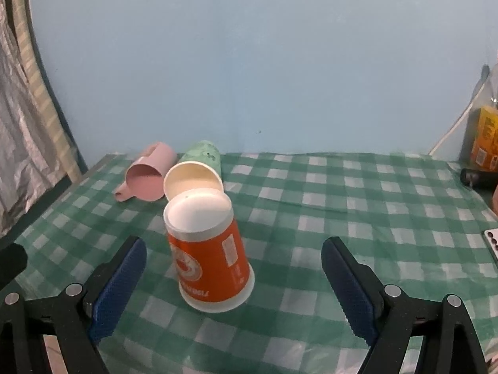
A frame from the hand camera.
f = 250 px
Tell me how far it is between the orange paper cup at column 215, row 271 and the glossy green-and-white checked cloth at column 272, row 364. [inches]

approximately 4.1 in

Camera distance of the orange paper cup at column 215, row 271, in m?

approximately 0.204 m

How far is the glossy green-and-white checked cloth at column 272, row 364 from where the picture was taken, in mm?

approximately 172 mm

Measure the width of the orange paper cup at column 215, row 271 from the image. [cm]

approximately 6.4 cm

